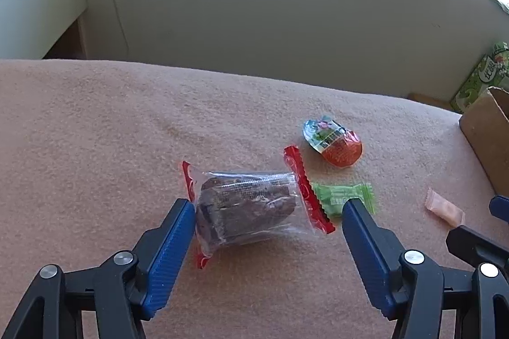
(1) longest dimension the orange-red jelly cup
A. 2.5 cm B. 4.8 cm C. 9.2 cm
Solution: B
(2) Estimate the camera's range to the pink candy.
A. 29.9 cm B. 48.2 cm C. 18.5 cm D. 77.8 cm
Solution: C
(3) How far from the camera would you say the green carton is?
A. 112.1 cm B. 174.5 cm C. 271.4 cm D. 72.1 cm
Solution: D
(4) What's the distance between the green carton at pixel (484, 75) and the orange-red jelly cup at pixel (334, 140)?
A. 22.1 cm B. 89.5 cm C. 56.2 cm D. 35.3 cm
Solution: B
